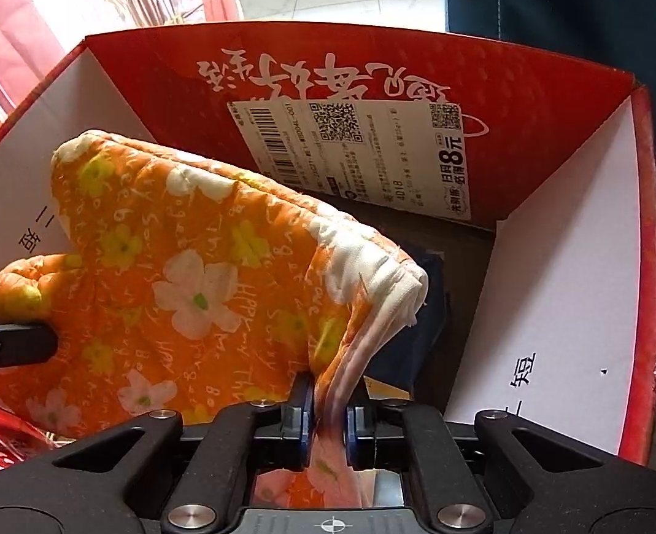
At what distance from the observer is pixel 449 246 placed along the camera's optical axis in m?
0.245

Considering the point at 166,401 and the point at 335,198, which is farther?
the point at 335,198

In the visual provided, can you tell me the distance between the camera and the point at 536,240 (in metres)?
0.183

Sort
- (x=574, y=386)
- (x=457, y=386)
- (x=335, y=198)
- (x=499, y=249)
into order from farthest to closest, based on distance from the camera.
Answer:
(x=335, y=198) > (x=499, y=249) > (x=457, y=386) > (x=574, y=386)

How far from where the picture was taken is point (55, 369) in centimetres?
18.2

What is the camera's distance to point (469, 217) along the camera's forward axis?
24.0cm

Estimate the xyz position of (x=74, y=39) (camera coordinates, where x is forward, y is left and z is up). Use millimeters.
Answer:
(540, 373, 337)

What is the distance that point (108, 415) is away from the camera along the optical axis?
18.2 centimetres

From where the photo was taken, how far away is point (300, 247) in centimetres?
12.9

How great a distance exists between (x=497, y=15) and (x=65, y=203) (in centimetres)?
24.9

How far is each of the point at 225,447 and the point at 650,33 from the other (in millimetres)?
284

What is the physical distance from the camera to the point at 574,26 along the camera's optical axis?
21.4cm

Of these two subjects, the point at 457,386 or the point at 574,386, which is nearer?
the point at 574,386

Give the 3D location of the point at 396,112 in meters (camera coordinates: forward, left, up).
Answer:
(0.202, -0.031, 0.071)

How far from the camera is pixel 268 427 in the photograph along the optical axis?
9.4cm

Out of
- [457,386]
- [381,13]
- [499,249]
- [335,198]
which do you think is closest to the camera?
[457,386]

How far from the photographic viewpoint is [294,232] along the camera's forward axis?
0.424 ft

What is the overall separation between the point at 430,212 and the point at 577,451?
19.2 cm

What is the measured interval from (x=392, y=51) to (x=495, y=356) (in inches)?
5.21

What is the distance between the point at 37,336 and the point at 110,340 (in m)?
0.034

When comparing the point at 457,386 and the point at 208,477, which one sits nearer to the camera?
the point at 208,477

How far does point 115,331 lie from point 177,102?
15.2 centimetres

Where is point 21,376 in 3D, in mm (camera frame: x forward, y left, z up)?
(178, 145, -51)
